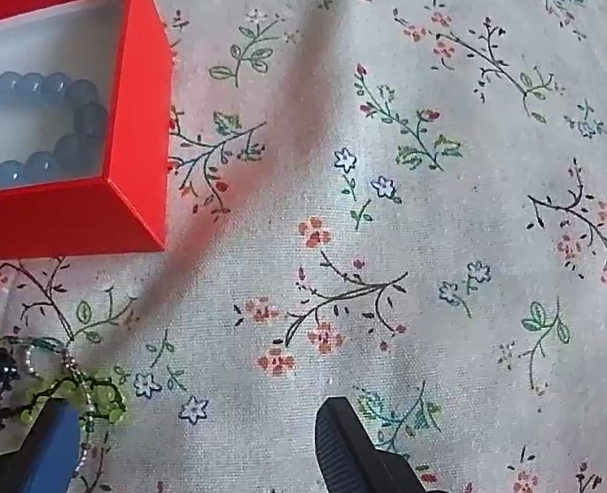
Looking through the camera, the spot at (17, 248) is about 16.1 cm away.
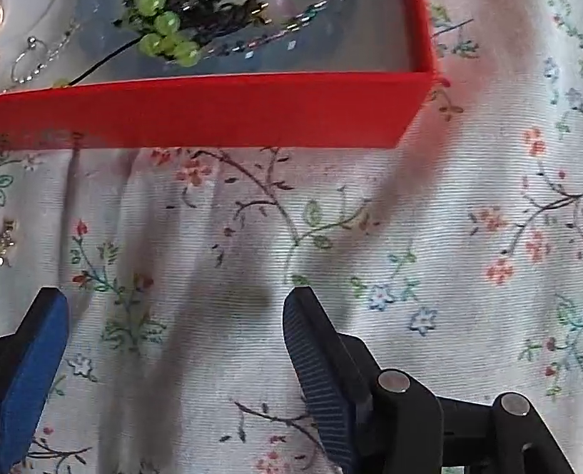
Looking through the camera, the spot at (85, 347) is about 14.5 cm away.
